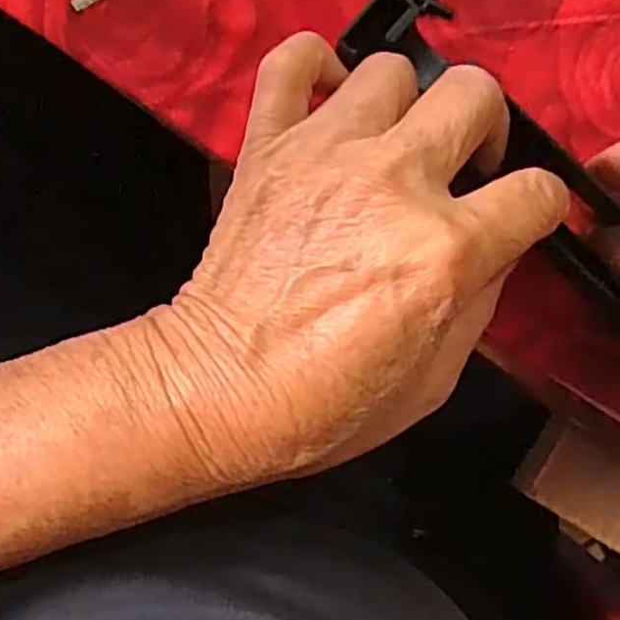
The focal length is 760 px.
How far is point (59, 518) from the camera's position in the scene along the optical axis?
0.191 meters

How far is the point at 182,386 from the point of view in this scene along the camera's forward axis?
201mm

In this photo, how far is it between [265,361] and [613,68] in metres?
0.178

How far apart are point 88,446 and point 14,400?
24mm

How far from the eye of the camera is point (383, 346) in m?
0.203

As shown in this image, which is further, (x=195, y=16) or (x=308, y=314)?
(x=195, y=16)

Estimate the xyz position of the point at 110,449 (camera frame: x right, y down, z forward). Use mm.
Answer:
(-52, 36, 193)

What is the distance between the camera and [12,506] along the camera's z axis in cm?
18.8

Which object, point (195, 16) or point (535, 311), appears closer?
point (195, 16)

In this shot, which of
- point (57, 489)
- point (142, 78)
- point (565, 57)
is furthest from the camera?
point (565, 57)

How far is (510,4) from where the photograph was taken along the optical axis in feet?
0.914

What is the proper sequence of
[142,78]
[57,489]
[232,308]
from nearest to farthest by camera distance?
1. [57,489]
2. [232,308]
3. [142,78]

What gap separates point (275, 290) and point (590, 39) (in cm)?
16.3

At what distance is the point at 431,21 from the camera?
0.273 m

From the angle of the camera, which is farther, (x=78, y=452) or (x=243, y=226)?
(x=243, y=226)

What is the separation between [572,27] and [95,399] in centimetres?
21.3

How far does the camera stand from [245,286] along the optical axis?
21.2 centimetres

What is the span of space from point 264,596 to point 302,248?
0.107 meters

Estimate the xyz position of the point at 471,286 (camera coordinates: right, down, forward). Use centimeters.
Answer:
(4.2, -0.6, 20.4)

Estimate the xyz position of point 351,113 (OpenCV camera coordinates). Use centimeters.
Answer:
(1.1, -5.6, 22.1)

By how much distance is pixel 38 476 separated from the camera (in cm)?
18.9

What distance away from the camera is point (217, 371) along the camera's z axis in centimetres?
20.2
